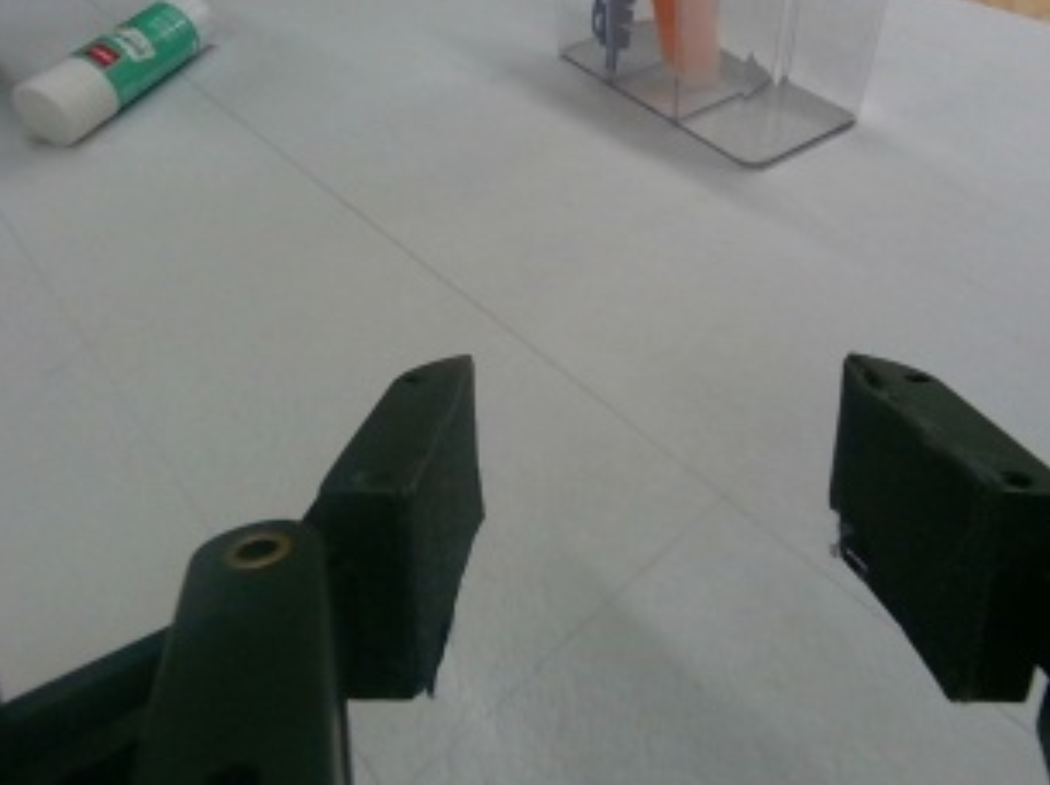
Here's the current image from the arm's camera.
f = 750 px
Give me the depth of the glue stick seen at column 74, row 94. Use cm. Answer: 28.9 centimetres
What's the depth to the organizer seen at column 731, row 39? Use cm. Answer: 24.4 centimetres
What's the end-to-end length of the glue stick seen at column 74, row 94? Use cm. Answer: 9.5 centimetres
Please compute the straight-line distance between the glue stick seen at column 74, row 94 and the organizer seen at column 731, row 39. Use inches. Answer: 9.9 inches
